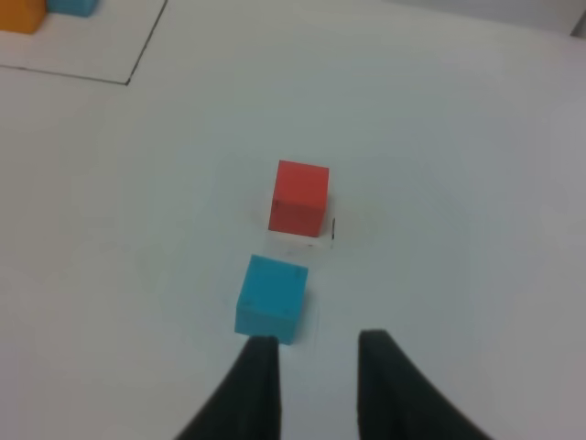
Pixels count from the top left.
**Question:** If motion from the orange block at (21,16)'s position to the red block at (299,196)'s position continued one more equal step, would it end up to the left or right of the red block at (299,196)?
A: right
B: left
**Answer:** A

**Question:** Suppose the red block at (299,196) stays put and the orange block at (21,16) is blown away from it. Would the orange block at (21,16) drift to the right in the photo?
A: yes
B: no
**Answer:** B

